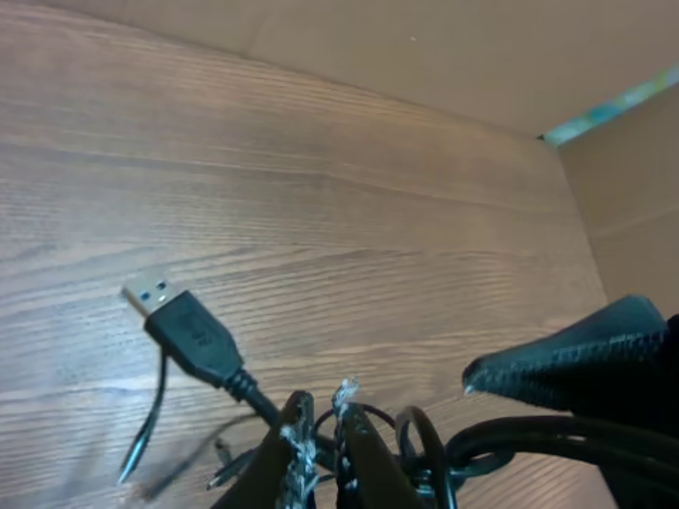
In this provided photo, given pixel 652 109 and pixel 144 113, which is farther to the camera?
pixel 652 109

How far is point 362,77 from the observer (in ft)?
2.187

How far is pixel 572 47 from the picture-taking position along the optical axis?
696 mm

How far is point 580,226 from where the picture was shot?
0.959m

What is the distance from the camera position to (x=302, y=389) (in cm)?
47.7

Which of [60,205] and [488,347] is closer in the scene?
[60,205]

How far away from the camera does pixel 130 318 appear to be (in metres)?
0.403

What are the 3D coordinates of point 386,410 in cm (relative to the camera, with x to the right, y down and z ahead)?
(5.4, 18.0, 53.1)

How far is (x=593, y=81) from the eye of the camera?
80.0cm

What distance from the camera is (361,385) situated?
1.708 feet

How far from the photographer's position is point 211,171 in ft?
1.632

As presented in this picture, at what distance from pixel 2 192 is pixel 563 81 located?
81.3cm

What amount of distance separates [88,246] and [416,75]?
0.514 m

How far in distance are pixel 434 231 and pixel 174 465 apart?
460 mm

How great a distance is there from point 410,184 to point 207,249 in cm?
33.9

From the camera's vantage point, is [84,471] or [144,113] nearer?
[84,471]

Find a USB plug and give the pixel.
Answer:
(186, 327)

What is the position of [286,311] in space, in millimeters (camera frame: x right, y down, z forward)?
(-57, 62, 495)

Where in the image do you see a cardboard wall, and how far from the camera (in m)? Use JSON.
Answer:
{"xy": [672, 156], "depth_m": 0.840}
